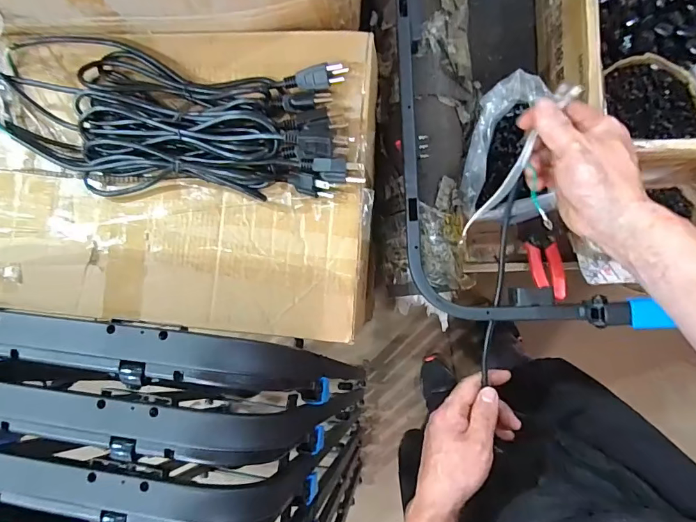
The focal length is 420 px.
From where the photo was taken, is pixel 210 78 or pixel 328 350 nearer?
pixel 210 78

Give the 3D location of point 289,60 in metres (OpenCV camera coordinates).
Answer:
(-0.066, -0.225, 0.476)

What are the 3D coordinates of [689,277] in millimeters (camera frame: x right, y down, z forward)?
(273, 14, 348)

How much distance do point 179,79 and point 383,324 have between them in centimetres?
100.0

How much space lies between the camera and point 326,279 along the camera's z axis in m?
0.458

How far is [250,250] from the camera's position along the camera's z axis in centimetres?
47.4

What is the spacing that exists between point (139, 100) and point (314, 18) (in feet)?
0.737

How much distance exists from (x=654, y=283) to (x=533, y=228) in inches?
13.24

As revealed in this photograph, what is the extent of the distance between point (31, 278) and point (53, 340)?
18.9cm

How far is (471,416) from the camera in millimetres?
478

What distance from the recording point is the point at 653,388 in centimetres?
132.6

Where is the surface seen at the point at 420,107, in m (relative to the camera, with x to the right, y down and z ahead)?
(0.088, -0.186, 0.519)

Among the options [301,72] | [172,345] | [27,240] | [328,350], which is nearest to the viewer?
[172,345]

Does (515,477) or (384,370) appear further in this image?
(384,370)

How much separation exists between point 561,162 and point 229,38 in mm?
388

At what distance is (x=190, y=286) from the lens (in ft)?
1.578

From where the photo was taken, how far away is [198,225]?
0.485 metres

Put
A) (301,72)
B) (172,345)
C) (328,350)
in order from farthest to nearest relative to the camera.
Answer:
1. (328,350)
2. (301,72)
3. (172,345)

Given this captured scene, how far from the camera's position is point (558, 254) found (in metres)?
0.667

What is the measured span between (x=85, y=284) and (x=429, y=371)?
106.5 centimetres

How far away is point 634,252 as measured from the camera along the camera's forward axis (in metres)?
0.379

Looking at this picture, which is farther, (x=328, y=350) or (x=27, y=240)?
(x=328, y=350)

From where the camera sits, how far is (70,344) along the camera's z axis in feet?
1.214
